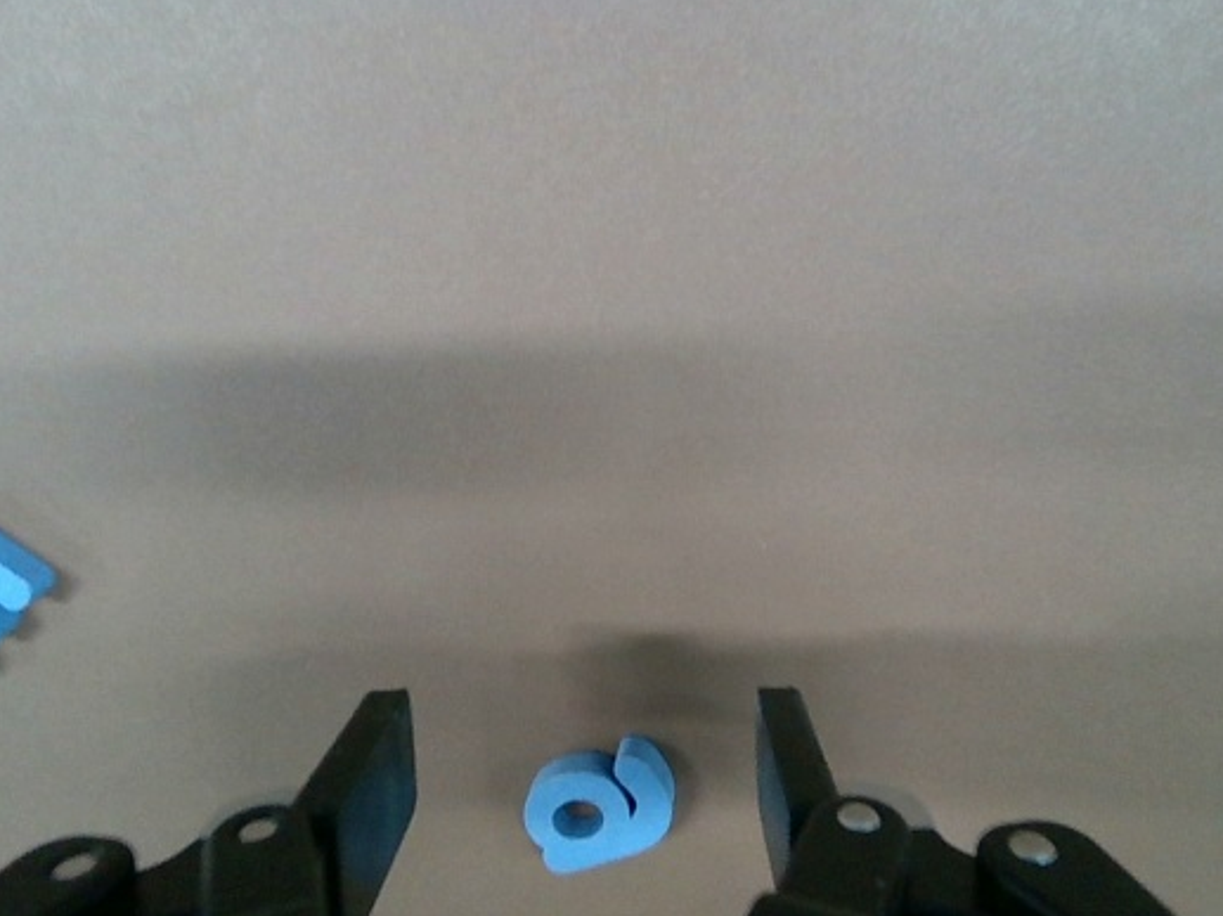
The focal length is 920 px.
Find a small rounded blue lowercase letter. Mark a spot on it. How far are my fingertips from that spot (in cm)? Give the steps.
Where the fingertips would meet: at (583, 725), depth ~ 16.4 cm
Small rounded blue lowercase letter: at (599, 805), depth ~ 19.7 cm
Forward = object depth - fingertip depth = 19.7 - 16.4 = 3.3 cm
Right of the fingertips ~ 0.1 cm
Down from the fingertips ~ 3.0 cm
Distance = sqrt(forward**2 + right**2 + down**2) = sqrt(3.3**2 + 0.1**2 + 3.0**2) = 4.5 cm
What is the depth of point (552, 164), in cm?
17.6
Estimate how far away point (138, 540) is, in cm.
20.5
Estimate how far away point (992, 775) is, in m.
0.196
